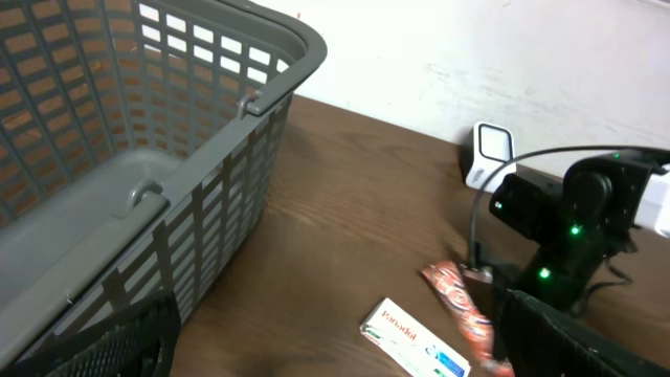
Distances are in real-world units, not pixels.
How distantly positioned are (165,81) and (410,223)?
0.413 meters

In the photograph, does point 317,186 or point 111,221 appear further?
point 317,186

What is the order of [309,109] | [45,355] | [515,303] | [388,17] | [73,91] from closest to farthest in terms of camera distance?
[45,355]
[515,303]
[73,91]
[388,17]
[309,109]

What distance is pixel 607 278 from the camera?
22.81 inches

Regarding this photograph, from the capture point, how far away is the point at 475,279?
1.542ft

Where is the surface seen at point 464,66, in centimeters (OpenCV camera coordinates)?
(24.6, -23.7, 65.8)

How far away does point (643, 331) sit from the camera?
1.696ft

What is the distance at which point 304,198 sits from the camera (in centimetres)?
55.2

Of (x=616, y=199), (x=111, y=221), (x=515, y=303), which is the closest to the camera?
(x=515, y=303)

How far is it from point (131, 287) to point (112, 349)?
149 millimetres

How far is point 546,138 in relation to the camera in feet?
2.348

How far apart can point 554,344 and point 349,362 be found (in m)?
0.362

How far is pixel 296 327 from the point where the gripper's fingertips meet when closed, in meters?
0.343

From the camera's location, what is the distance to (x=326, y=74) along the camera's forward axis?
0.728 m

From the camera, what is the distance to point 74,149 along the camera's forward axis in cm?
41.9

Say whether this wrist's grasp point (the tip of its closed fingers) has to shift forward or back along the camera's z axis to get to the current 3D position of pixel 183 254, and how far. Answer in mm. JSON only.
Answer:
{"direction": "forward", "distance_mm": 156}

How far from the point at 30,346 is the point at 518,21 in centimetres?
72.2

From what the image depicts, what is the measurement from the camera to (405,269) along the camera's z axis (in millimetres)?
501

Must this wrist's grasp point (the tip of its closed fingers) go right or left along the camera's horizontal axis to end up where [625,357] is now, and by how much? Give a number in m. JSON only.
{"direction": "right", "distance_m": 0.052}

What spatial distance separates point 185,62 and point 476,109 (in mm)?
562

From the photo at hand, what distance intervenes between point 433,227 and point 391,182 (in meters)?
0.113

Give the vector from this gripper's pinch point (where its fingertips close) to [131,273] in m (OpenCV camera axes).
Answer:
(-0.114, 0.014, 0.093)

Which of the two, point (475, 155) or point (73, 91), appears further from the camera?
point (475, 155)

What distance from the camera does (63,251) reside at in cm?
38.7

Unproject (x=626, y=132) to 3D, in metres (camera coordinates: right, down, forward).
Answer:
(0.578, -0.112, 0.673)

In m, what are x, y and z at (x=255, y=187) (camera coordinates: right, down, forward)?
(-0.085, -0.001, 0.354)

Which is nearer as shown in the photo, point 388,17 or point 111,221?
point 111,221
